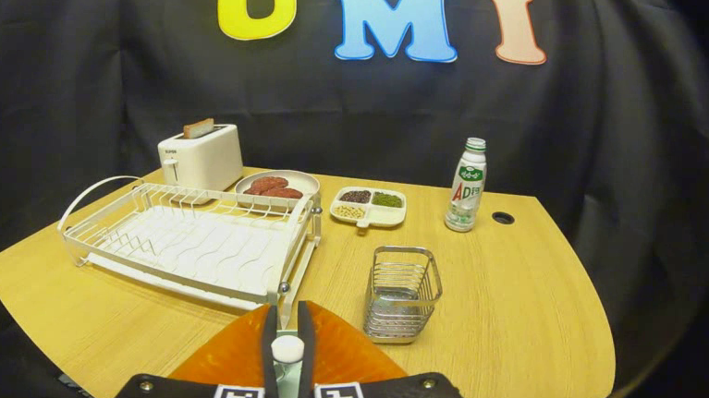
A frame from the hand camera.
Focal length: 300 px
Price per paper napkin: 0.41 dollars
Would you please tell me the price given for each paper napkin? 0.41 dollars
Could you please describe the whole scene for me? A light wooden table holds a dish rack, a toaster with bread in it, a plate of brown food, a divided tray, a wire basket and a bottle. A dark cloth hangs behind the table with large colourful letters on it, and a gripper reaches in from the bottom edge.
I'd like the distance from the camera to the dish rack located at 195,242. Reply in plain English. It's 44.7 cm away.
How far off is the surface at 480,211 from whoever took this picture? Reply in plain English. Its depth is about 60.8 cm.
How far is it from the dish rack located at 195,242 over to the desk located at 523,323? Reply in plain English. About 52.1 cm.
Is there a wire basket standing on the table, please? Yes, there is a wire basket on the table.
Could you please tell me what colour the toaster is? The toaster is white.
